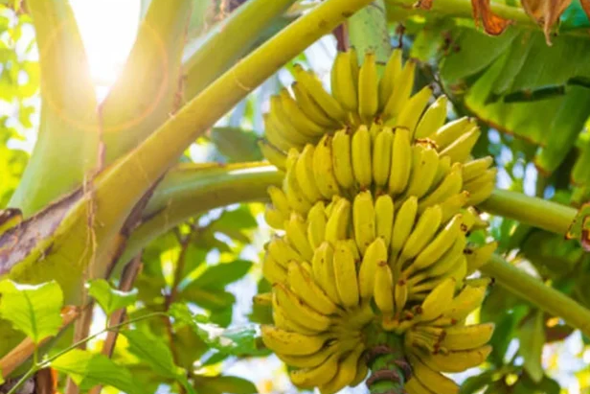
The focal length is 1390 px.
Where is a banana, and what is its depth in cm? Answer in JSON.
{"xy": [456, 359], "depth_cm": 228.3}
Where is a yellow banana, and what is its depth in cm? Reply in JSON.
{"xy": [399, 161], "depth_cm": 237.2}
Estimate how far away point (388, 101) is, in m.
2.582
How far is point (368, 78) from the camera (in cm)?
251.6
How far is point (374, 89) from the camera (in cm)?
252.8
